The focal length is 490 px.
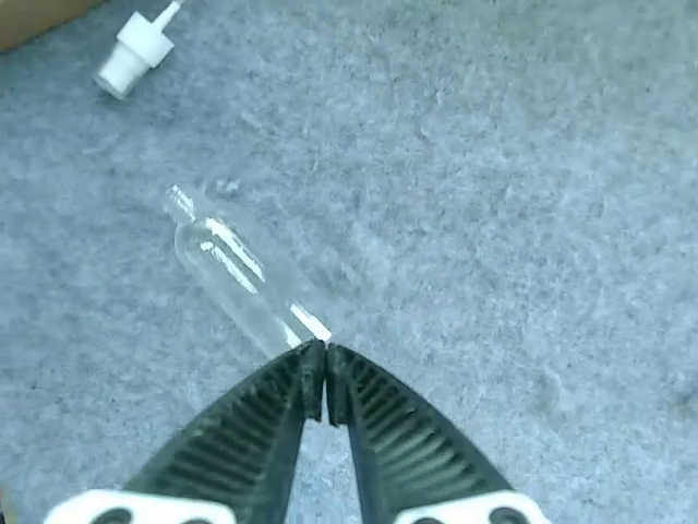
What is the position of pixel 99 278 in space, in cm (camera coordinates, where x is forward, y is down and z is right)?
(27.1, 0.9, -14.3)

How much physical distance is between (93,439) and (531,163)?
28.8cm

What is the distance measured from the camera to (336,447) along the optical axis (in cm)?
27.7

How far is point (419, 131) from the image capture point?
275 millimetres

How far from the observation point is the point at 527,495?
282 mm

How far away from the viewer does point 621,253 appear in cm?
28.0

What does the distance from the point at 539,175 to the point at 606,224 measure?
0.156ft

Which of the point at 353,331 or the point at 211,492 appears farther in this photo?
the point at 353,331

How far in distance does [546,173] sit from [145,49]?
0.734ft

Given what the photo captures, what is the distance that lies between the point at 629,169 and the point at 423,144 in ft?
0.386

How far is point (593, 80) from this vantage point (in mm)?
277

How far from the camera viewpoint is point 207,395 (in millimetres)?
274

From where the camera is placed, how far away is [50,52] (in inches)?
10.52

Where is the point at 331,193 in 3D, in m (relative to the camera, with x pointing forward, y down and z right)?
(0.274, -0.039, -0.017)

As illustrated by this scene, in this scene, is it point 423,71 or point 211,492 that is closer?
point 211,492

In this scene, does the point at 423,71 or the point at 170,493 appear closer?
the point at 170,493

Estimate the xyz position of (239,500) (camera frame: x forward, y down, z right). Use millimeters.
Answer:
(79, 38, -19)

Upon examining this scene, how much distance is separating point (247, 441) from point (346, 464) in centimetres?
20.3

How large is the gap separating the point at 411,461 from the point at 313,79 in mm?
232

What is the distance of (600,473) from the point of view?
0.284 m

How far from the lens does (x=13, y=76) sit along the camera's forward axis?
10.50 inches
